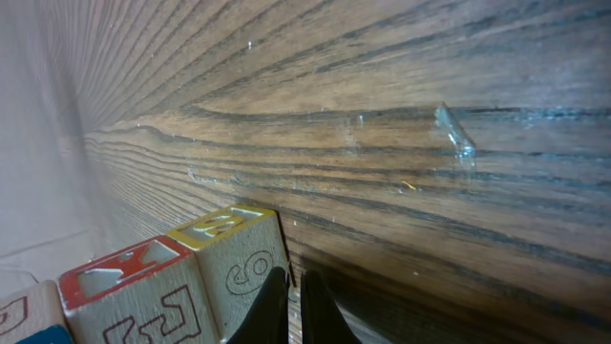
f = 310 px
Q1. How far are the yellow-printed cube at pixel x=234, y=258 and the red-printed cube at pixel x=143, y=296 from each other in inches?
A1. Roughly 1.0 inches in a straight line.

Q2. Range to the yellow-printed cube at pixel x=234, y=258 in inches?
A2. Somewhere near 3.6 inches.

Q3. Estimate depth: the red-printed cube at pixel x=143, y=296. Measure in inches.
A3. Its depth is about 2.9 inches.

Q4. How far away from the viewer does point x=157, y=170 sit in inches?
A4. Maybe 7.6 inches.

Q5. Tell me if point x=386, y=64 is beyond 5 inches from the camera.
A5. No.

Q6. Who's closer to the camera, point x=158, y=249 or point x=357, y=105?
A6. Point x=357, y=105 is the nearer one.

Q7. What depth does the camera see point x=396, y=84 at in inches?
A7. 2.4 inches, roughly.

